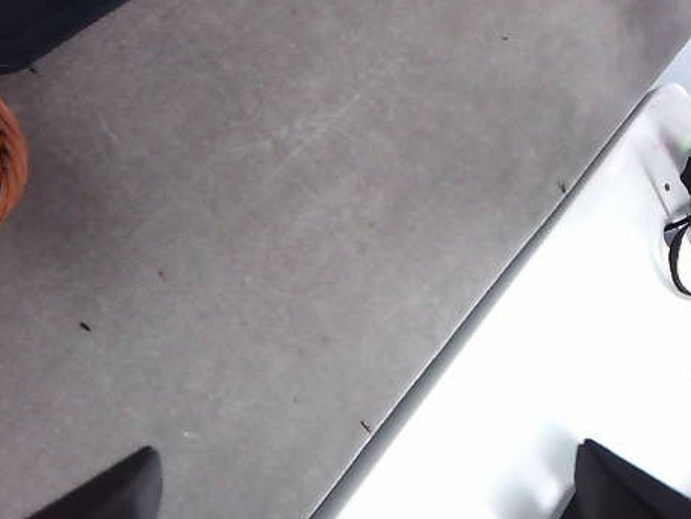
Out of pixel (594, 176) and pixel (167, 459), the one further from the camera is pixel (594, 176).
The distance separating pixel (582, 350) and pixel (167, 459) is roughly twenty-eight centimetres.
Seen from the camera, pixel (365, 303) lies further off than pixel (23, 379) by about eight centimetres.
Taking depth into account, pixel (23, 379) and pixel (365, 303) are eighteen centimetres apart.
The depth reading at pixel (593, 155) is forty-nine centimetres.
